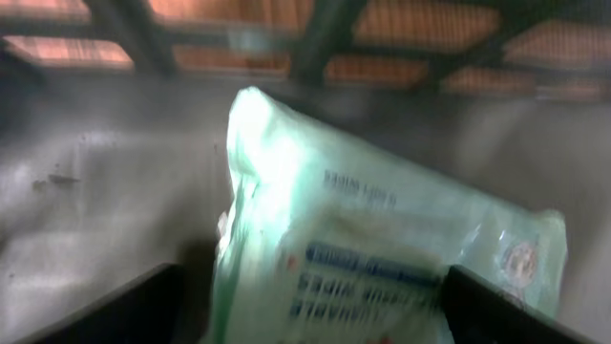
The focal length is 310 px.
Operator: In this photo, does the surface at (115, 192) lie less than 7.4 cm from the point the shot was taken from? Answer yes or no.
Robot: no
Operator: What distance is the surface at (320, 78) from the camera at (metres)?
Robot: About 0.093 m from the camera.
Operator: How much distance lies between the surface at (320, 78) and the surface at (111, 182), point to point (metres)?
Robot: 0.069 m or so.
